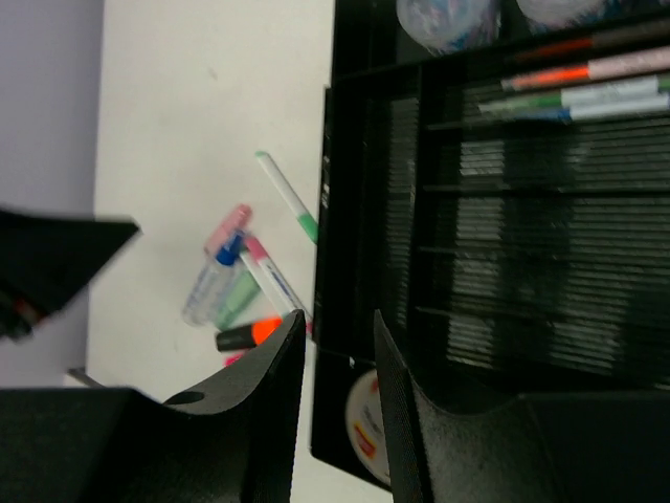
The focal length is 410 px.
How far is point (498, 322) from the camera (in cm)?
28.7
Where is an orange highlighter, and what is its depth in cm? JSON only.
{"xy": [249, 335], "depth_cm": 42.7}
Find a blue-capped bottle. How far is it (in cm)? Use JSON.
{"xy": [217, 272], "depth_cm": 44.6}
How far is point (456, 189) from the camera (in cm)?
28.3
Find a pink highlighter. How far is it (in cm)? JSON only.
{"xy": [238, 217], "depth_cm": 44.5}
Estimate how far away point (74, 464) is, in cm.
3.0
